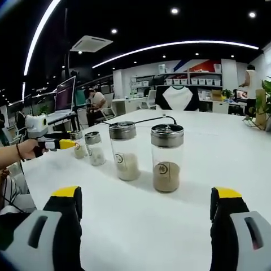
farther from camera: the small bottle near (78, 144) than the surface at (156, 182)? yes
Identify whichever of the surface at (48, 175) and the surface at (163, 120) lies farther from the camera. the surface at (163, 120)
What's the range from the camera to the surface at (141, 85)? 565.3 centimetres
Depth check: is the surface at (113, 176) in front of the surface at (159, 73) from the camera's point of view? yes
